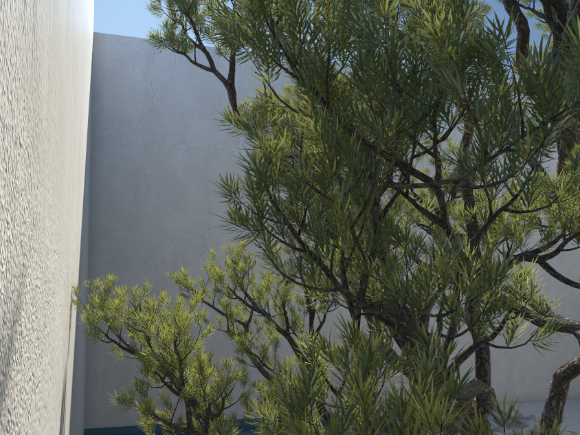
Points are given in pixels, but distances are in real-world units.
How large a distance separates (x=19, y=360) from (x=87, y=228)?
11.1 feet

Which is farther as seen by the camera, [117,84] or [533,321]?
[117,84]

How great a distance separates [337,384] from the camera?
15.3ft

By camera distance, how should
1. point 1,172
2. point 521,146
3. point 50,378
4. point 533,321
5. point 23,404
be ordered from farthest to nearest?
point 533,321, point 50,378, point 23,404, point 521,146, point 1,172

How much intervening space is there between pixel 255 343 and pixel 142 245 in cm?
110

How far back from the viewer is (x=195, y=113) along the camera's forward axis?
4.51 m

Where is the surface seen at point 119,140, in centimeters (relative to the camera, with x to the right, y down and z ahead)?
(-120, -54, 433)

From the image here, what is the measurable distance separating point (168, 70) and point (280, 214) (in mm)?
4073

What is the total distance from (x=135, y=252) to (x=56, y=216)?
11.0ft

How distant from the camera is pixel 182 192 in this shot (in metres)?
4.43

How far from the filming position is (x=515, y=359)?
17.0ft

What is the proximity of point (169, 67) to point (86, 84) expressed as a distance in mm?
1823

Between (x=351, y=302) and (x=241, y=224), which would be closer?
(x=241, y=224)

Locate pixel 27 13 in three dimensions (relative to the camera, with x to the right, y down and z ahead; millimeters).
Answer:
(-243, -188, 575)

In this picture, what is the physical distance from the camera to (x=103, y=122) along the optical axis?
14.1ft

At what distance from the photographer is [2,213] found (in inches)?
17.6

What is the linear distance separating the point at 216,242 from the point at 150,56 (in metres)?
1.42

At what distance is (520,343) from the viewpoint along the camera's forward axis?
5.20 metres

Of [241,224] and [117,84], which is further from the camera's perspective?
[117,84]

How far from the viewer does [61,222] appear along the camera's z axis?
1148 mm

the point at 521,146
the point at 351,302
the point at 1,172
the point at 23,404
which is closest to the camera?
the point at 1,172

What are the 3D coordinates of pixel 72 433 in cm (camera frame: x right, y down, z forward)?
(-70, 70, 193)

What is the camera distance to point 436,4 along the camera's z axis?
1.83 feet
